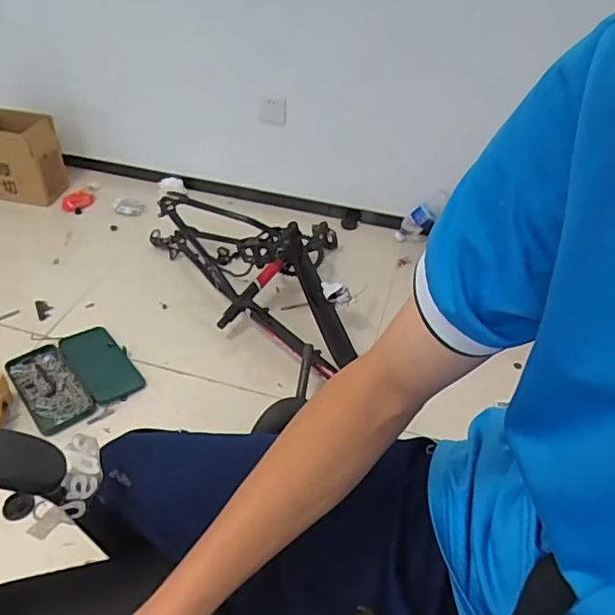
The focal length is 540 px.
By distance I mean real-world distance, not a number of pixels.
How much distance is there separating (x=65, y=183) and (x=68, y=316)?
0.676 meters

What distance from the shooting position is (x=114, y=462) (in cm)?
53.0

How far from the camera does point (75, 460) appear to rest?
1.516 feet

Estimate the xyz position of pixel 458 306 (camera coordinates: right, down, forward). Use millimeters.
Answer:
(95, -1, 342)

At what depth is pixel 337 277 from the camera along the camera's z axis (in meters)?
1.587

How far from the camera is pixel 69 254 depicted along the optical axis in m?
1.628

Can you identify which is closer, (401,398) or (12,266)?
(401,398)

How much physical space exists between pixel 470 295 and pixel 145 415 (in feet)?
3.410

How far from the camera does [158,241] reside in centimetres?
164.5

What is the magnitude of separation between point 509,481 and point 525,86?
2023 mm

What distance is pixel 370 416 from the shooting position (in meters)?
0.423

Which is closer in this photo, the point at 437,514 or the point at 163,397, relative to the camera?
the point at 437,514

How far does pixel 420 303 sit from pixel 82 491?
0.322m

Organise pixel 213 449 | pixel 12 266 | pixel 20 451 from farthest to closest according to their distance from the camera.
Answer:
1. pixel 12 266
2. pixel 213 449
3. pixel 20 451

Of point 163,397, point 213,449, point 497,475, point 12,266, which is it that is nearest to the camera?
point 497,475

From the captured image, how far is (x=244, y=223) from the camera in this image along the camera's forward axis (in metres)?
1.521

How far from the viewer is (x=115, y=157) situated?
186.6cm

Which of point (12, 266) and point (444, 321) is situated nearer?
point (444, 321)

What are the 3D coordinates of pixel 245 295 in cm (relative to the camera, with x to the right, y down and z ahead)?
(-16.1, -3.2, 140.6)

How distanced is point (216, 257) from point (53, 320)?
19.87 inches

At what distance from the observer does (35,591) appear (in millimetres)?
507

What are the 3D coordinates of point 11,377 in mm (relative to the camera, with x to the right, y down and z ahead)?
(-677, 159, 1243)

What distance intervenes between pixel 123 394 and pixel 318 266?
2.142 feet
